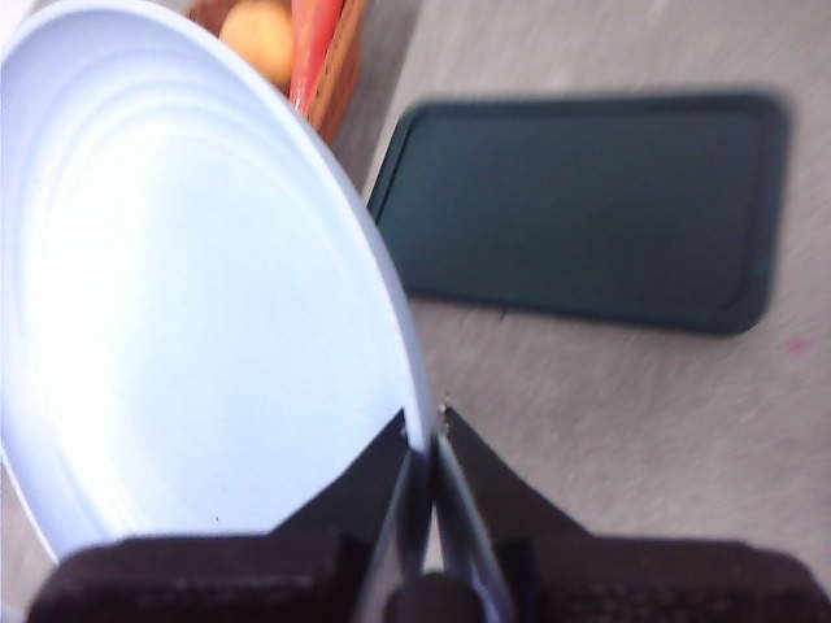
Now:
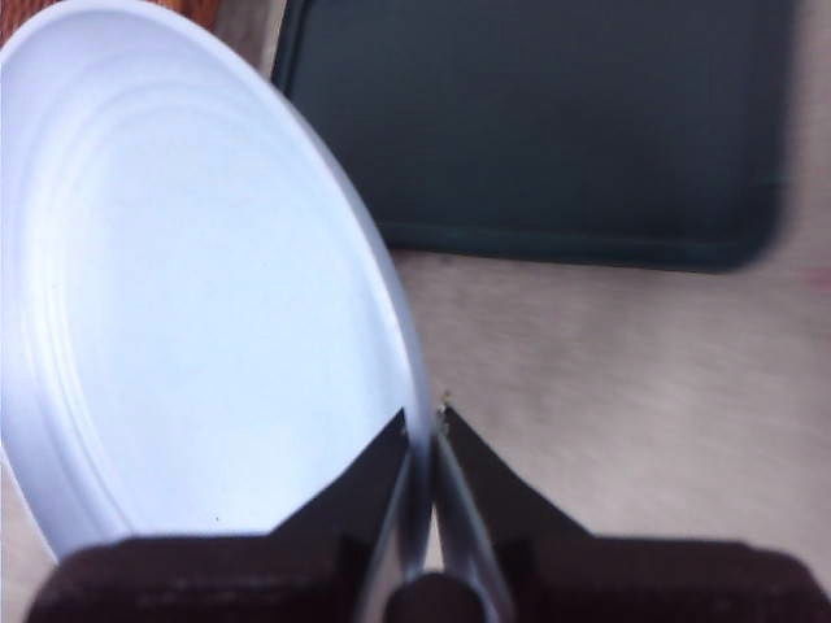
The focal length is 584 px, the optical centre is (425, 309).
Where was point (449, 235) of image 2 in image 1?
[507, 297]
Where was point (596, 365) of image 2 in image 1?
[618, 400]
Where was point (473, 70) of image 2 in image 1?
[532, 184]
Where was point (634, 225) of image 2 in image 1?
[650, 297]
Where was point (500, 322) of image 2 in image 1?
[543, 364]
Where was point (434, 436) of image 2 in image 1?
on the gripper
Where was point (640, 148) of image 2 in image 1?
[657, 245]
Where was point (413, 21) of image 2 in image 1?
[489, 148]
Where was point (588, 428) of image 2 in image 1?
[610, 449]
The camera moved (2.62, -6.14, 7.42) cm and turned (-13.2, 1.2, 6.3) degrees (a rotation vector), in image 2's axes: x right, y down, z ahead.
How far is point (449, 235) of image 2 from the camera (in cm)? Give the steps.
In image 1: (507, 297)
Lens distortion: small
With the camera's turn undone = (507, 297) rotated by (13.2, -1.2, -6.3) degrees = (488, 151)
Disparity in y = 151 - 235 = -84 px
Pixels from centre = 151 - 309 = -158 px
Depth = (focal length * move down - pixels from centre * move ahead) / disparity = (584 * (-6.14) - (-158) * 7.42) / (-84) = (-3585.76 - (-1172.36)) / (-84) = -2413.4 / (-84) = 28.7 cm
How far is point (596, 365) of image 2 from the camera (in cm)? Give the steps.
In image 1: (618, 400)
Lens distortion: small
With the camera's turn undone = (618, 400) rotated by (13.2, -1.2, -6.3) degrees = (605, 244)
Disparity in y = 244 - 365 = -121 px
Pixels from centre = 244 - 309 = -65 px
Depth = (focal length * move down - pixels from centre * move ahead) / disparity = (584 * (-6.14) - (-65) * 7.42) / (-121) = (-3585.76 - (-482.3)) / (-121) = -3103.46 / (-121) = 25.6 cm
